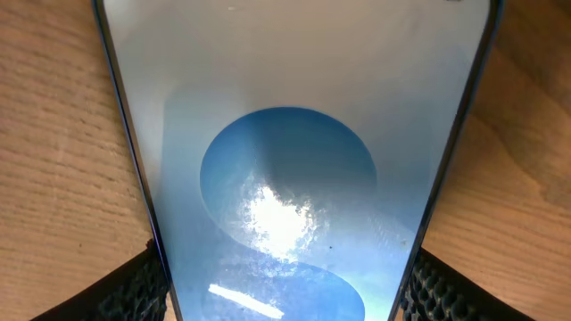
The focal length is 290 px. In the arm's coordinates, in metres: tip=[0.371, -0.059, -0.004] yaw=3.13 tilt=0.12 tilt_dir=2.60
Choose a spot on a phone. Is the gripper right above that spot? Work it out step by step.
Phone: at (294, 99)
Where the gripper would land: (284, 263)
Gap right in the picture ≈ 0.002 m
Gap up in the picture ≈ 0.055 m
Picture right, in the arm's axes = (cos(yaw), sin(yaw)) = (cos(3.13), sin(3.13)) = (-1.000, 0.012)
Picture up, in the arm's axes = (-sin(yaw), cos(yaw)) = (-0.012, -1.000)
Move = gap right * picture right + gap up * picture up = 0.002 * (-1.000, 0.012) + 0.055 * (-0.012, -1.000) = (-0.003, -0.055) m
Goal = tip + move = (0.371, -0.059) + (-0.003, -0.055) = (0.368, -0.114) m
Length of the move = sqrt((-0.003)^2 + (-0.055)^2) = 0.055 m
Lined up (within 0.02 m)? 0.055 >= 0.02, so no
